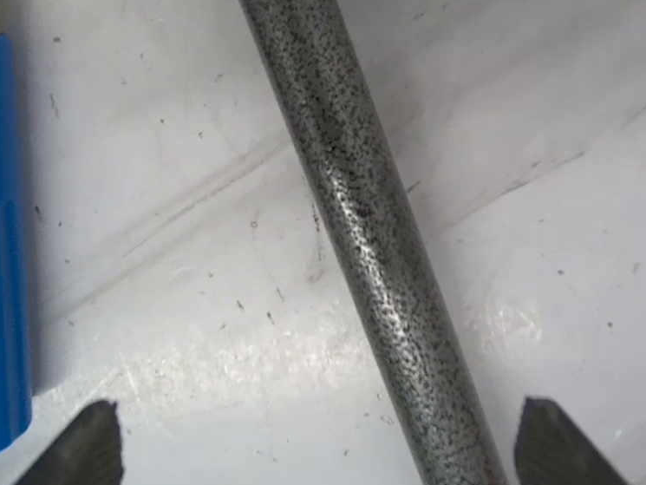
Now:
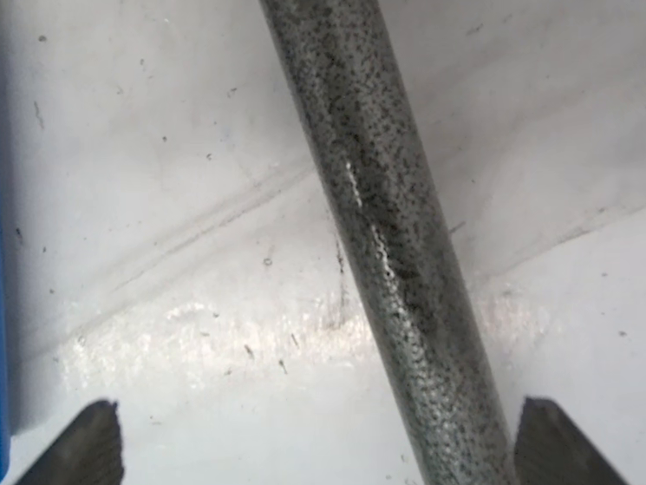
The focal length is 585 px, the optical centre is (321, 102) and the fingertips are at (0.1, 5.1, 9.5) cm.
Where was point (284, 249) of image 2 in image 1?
[267, 213]
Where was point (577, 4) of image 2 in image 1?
out of view
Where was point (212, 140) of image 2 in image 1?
[202, 121]
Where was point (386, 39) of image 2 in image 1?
[340, 20]
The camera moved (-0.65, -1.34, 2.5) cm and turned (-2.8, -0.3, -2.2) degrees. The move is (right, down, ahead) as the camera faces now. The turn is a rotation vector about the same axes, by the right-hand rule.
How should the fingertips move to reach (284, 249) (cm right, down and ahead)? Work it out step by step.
Same point in image 1: (267, 213)
Lens distortion: small
Without the rotation = (267, 213) rotated by (2.8, 0.3, 2.2) degrees = (267, 182)
Disparity in y = 182 − 249 = -67 px
Pixels from centre = 182 − 102 = 80 px
Depth = (focal length × move down − pixels from centre × move ahead) ÷ disparity = (585 × (-1.34) − 80 × 2.5) ÷ (-67) = (-783.9 − 200) ÷ (-67) = -983.9 ÷ (-67) = 14.7 cm
Right of the camera ≈ -0.9 cm
Down from the camera ≈ 3.4 cm
Offset = (right, down, depth) − fingertips = (-0.9, 3.4, 14.7) − (0.1, 5.1, 9.5) = (-1.0, -1.7, 5.2) cm
Is that point where the fingertips would close? no
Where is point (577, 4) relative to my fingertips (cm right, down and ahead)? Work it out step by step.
Same point in image 1: out of view, so can't triangulate
Estimated depth ≈ 13.1 cm
Right of the camera = (x − centre x) × depth ÷ focal length = (577 − 321) × 13.1 ÷ 585 = 5.7 cm
Down from the camera = (y − centre y) × depth ÷ focal length = (4 − 102) × 13.1 ÷ 585 = -2.2 cm
Offset = (right, down, depth) − fingertips = (5.7, -2.2, 13.1) − (0.1, 5.1, 9.5) = (5.6, -7.3, 3.6) cm
Is that point where the fingertips would close? no
